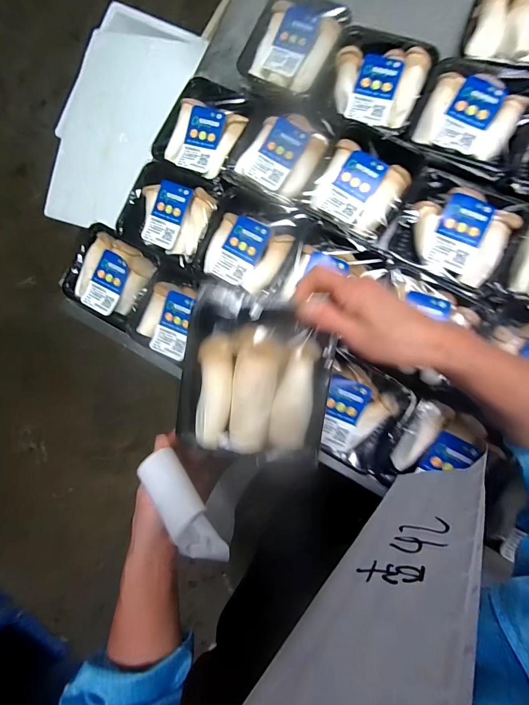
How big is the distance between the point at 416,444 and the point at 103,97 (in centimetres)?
123.2

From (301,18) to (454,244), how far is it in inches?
17.41

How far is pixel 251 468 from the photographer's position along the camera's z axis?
739 mm

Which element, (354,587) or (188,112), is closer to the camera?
(354,587)

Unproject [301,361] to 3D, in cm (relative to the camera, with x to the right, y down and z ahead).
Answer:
(3.5, 0.9, 30.9)

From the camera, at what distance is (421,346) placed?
26.1 cm

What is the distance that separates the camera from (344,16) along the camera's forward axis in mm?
508

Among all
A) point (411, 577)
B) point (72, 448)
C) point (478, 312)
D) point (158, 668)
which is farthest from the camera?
point (72, 448)

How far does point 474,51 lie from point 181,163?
480 millimetres

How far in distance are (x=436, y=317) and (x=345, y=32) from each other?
0.47 m

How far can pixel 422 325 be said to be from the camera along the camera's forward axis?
26.0cm

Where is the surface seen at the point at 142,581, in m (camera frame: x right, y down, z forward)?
(-0.123, 0.230, 0.326)

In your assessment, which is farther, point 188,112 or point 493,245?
point 188,112

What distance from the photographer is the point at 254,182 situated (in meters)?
0.51

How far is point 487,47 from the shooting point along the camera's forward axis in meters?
0.49

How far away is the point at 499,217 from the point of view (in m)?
0.44

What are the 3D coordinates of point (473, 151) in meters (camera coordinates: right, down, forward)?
(0.297, -0.285, 0.462)

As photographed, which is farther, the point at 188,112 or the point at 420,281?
the point at 188,112

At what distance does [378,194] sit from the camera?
476 mm

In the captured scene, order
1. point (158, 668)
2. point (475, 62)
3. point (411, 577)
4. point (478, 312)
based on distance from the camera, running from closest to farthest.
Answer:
point (411, 577)
point (158, 668)
point (478, 312)
point (475, 62)

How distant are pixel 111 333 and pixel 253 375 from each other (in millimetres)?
350

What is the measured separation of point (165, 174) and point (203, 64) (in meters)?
0.26

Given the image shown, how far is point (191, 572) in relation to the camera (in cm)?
146.8
